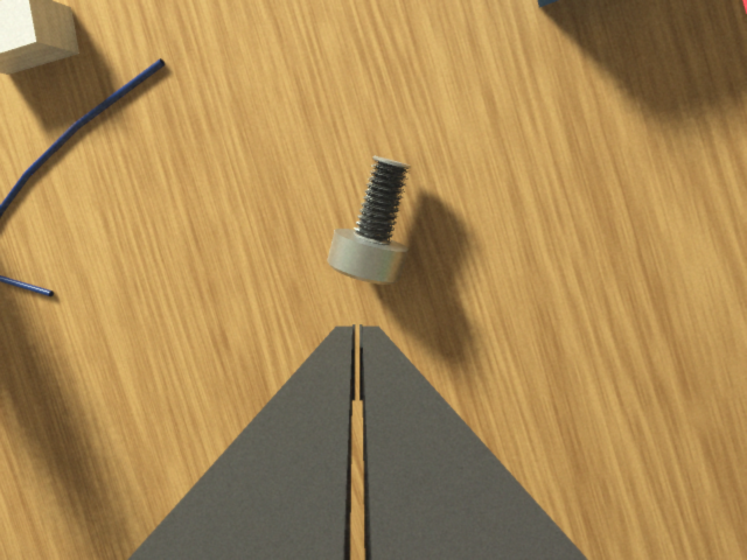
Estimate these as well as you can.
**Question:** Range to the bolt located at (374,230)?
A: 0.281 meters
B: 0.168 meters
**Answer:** A

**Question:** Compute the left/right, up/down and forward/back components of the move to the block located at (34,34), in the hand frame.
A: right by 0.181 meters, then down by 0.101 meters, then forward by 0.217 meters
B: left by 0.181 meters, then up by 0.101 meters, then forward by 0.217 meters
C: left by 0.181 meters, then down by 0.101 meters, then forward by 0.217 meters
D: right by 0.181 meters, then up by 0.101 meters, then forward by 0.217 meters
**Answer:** B

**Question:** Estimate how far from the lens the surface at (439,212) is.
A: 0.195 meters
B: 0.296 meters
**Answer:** B

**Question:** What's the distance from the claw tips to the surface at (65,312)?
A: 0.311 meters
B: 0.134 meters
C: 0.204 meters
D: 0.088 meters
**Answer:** A

